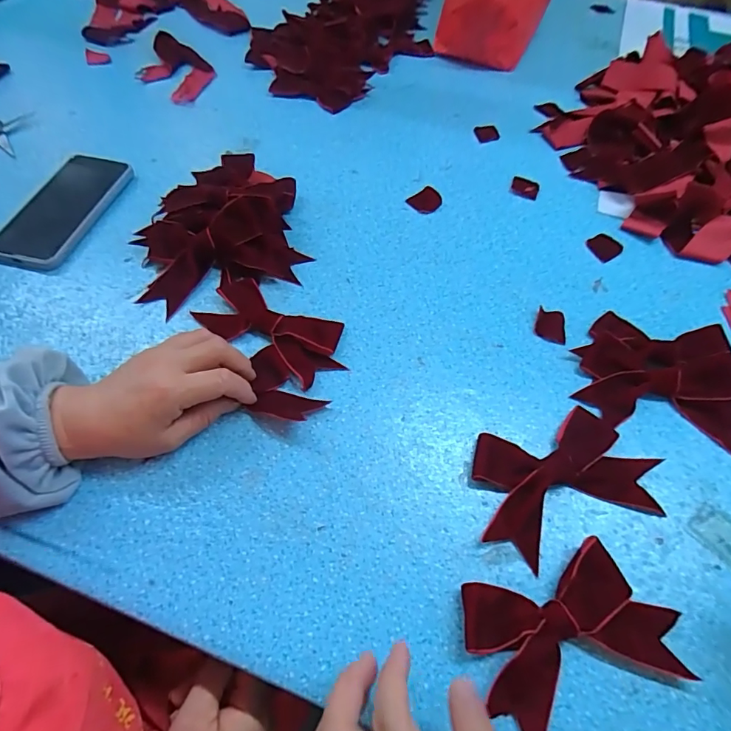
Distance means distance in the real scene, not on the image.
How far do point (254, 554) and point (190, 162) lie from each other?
46.9cm

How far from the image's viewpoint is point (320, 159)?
57.1 cm

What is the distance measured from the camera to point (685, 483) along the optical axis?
34.6 cm

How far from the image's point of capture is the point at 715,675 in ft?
0.921

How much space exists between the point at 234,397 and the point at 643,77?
2.325 feet

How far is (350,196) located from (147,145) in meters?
0.270

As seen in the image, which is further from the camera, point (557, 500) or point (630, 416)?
point (630, 416)

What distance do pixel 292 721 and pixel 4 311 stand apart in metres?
0.441

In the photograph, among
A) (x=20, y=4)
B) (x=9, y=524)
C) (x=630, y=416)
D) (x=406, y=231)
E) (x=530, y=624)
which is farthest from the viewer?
(x=20, y=4)

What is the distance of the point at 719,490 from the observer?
34.4 centimetres

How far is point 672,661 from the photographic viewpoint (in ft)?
0.921

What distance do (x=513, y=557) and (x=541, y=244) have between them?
1.078 ft

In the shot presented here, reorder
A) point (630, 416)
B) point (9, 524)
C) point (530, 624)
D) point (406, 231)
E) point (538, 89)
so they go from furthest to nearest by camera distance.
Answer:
point (538, 89)
point (406, 231)
point (630, 416)
point (9, 524)
point (530, 624)

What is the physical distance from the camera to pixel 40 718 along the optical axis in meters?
0.204

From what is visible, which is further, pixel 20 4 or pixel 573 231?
pixel 20 4

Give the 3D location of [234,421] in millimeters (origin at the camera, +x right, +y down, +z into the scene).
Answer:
(-107, 46, 365)

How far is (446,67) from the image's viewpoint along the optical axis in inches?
27.43

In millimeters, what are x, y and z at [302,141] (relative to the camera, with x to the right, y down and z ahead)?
(-83, -294, 589)

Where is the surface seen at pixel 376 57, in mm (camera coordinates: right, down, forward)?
(17, -468, 681)

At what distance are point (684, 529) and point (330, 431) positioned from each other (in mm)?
272

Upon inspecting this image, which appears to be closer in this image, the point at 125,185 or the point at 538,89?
the point at 125,185

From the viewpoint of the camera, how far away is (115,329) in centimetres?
40.7

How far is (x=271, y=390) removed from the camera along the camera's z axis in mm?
379
